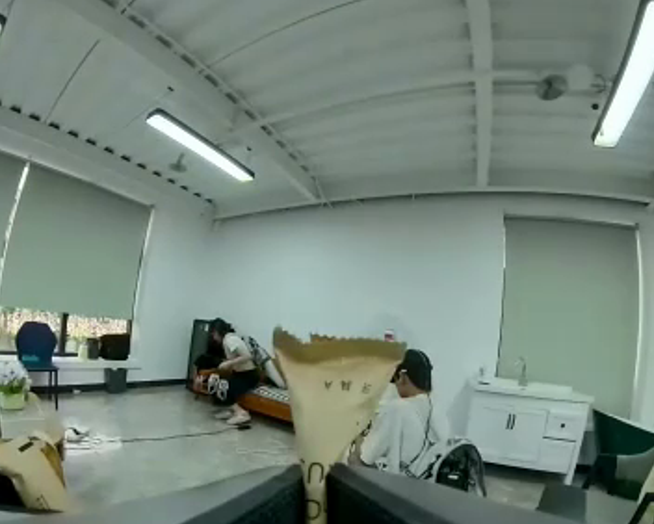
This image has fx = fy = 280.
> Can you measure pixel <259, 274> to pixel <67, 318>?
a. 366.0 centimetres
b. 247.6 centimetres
b
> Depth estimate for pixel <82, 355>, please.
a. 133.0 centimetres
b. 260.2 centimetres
b
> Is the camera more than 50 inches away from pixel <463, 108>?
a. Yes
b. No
a
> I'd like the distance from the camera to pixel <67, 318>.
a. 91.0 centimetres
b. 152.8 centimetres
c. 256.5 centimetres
c
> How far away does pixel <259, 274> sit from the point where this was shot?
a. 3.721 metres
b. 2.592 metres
a
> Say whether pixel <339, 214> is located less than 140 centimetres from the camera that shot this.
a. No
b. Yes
a
